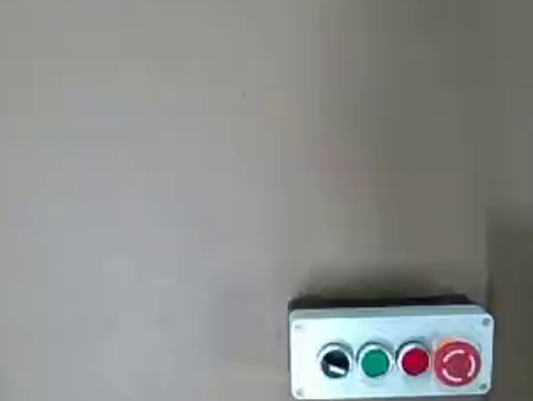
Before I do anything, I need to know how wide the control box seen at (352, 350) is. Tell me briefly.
The breadth of the control box seen at (352, 350) is about 7.5 cm.
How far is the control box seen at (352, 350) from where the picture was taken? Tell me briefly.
Looking through the camera, the control box seen at (352, 350) is about 57.5 cm away.
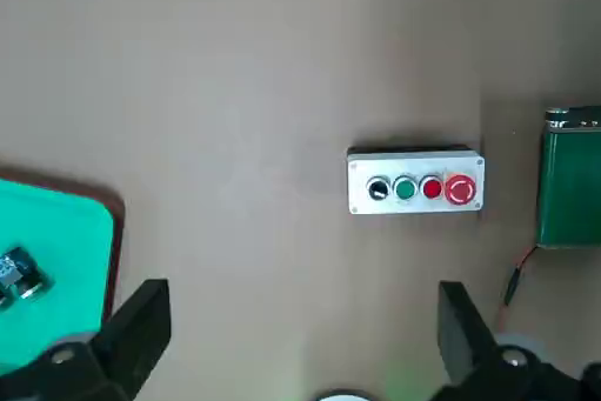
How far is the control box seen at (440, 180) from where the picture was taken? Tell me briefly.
Looking through the camera, the control box seen at (440, 180) is about 56.5 cm away.
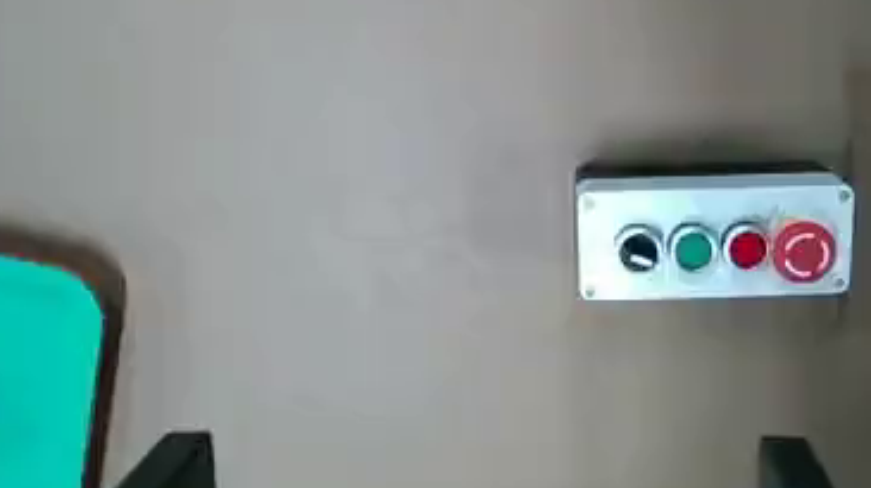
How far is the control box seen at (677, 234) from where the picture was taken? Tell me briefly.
Looking through the camera, the control box seen at (677, 234) is about 56.7 cm away.
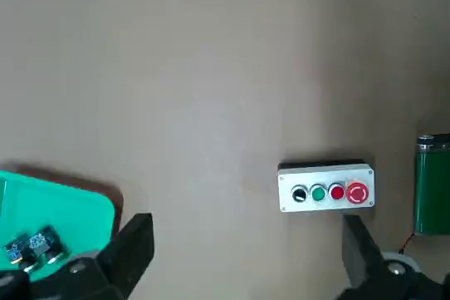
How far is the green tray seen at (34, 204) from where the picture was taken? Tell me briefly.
Looking through the camera, the green tray seen at (34, 204) is about 66.4 cm away.
